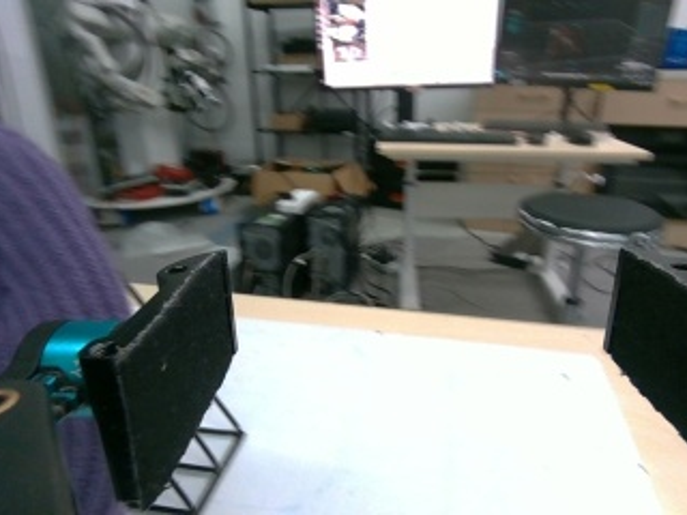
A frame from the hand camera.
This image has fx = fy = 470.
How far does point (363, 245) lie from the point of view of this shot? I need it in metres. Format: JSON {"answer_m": 2.3}
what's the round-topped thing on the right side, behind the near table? a stool with a black seat
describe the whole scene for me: it's a view from a gripper with black fingers over a light wood table that has a white sheet on it, with purple fabric and a black wire frame on the left. behind it is a blurry, cluttered workspace with a desk, screens, a stool, a cardboard box and some white robotic-looking equipment.
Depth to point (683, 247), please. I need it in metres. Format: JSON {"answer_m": 2.3}
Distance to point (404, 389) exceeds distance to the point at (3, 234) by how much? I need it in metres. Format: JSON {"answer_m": 0.2}
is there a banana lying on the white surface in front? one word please no
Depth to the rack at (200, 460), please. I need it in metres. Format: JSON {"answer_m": 0.3}
